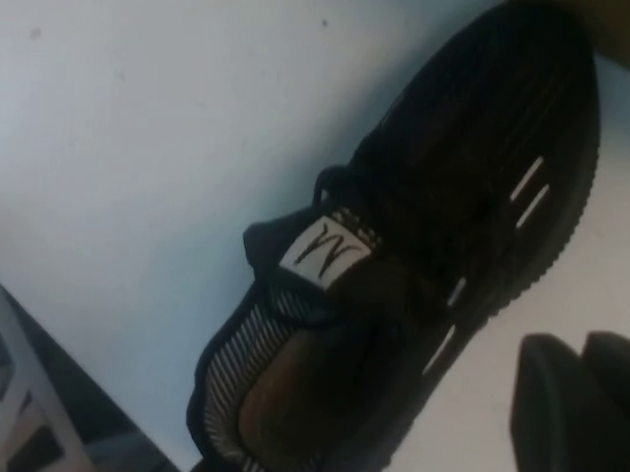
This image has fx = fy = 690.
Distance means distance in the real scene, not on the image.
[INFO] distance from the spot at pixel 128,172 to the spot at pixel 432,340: 211 millimetres
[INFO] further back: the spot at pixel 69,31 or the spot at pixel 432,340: the spot at pixel 69,31
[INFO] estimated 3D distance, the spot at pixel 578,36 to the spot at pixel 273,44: 163 millimetres
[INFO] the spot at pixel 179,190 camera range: 393 millimetres
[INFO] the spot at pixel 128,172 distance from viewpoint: 404 millimetres
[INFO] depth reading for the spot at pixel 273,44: 399 millimetres
